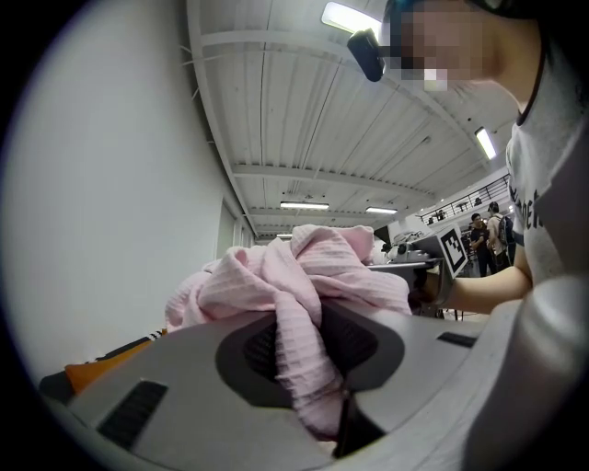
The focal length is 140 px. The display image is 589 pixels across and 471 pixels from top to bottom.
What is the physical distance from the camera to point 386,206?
3520 mm

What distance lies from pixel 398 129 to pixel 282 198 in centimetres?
261.9

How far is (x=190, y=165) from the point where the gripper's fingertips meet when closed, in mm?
1746

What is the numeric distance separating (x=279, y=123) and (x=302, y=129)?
305mm

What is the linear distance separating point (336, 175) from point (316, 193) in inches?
28.11

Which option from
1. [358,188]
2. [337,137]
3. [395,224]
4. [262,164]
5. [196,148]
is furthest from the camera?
[395,224]

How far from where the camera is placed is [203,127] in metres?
1.199

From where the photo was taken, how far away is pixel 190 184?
1.215m

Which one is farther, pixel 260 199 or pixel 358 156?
pixel 260 199

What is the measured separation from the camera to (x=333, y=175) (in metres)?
2.422

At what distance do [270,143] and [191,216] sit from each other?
55.63 inches

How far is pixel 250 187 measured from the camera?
8.808ft

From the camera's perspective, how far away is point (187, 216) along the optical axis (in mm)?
1212

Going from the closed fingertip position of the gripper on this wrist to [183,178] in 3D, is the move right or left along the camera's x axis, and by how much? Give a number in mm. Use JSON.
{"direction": "left", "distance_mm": 1147}

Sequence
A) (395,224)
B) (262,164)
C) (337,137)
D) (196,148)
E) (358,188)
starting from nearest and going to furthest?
(196,148) → (337,137) → (262,164) → (358,188) → (395,224)

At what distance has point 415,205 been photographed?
333.9 centimetres

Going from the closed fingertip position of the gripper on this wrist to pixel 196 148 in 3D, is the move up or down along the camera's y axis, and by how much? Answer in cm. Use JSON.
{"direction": "up", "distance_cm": 103.5}

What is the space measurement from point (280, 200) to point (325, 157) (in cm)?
157.5

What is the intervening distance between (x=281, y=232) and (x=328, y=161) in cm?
246.2

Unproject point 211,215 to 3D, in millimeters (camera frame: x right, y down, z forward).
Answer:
(-1254, -298, 1777)

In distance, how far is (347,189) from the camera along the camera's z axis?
2.868 metres

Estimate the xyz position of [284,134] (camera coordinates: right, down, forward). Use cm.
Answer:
(-19.0, -136.8, 160.8)

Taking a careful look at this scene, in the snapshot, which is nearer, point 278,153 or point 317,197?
point 278,153

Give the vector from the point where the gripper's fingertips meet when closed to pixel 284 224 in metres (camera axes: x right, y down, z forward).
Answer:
(-0.423, -0.395, 3.918)

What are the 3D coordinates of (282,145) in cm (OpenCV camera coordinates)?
(-23.3, -132.3, 179.8)

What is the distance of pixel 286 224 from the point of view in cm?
403.5

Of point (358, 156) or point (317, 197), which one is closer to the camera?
point (358, 156)
